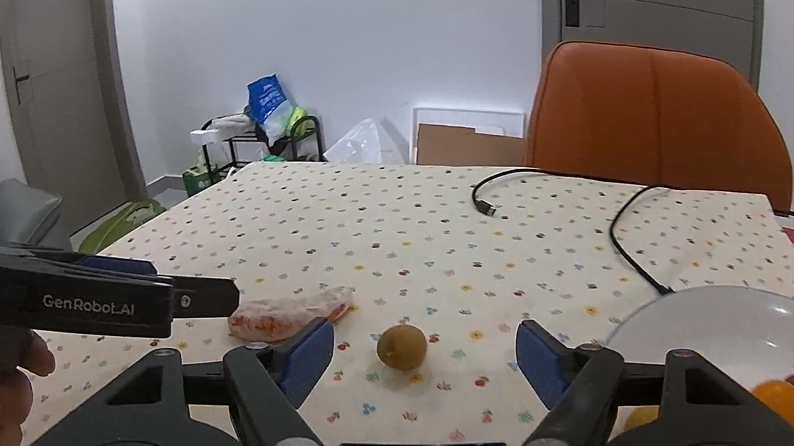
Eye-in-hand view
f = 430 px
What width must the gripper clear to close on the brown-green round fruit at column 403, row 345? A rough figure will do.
Around 28 mm across.
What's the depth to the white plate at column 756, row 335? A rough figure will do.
Somewhere near 198 mm.
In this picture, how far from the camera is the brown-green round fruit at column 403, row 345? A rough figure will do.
I'd say 230 mm.
